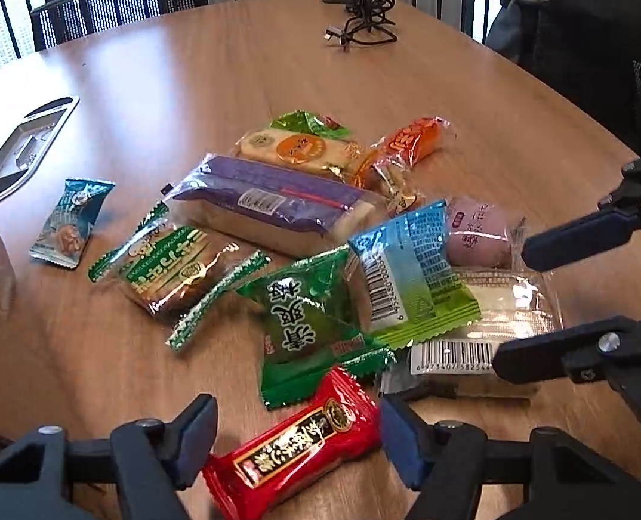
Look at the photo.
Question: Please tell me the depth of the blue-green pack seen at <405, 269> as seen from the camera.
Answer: about 182 mm

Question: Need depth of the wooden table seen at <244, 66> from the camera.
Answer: about 488 mm

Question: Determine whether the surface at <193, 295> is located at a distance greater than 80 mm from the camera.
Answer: yes

